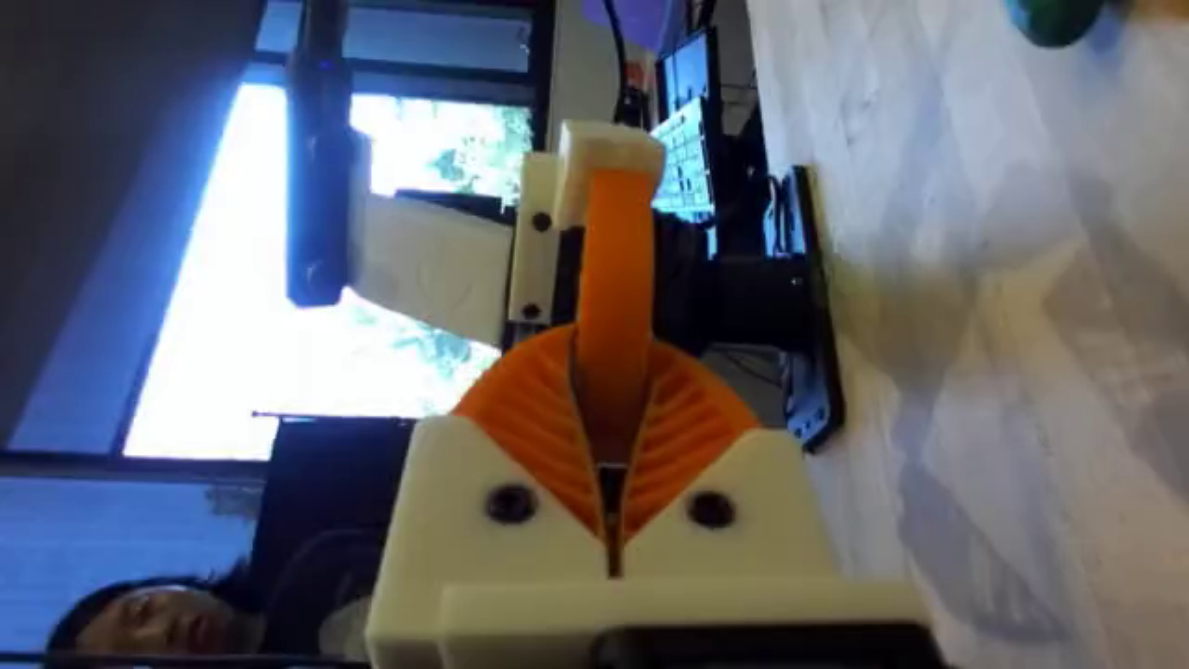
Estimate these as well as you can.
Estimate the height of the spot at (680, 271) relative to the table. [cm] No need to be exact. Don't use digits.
ten centimetres

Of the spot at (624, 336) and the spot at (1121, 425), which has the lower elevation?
the spot at (1121, 425)

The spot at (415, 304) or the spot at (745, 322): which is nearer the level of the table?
the spot at (745, 322)

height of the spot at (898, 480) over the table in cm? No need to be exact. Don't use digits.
zero centimetres

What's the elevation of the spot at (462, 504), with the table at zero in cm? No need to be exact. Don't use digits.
nineteen centimetres

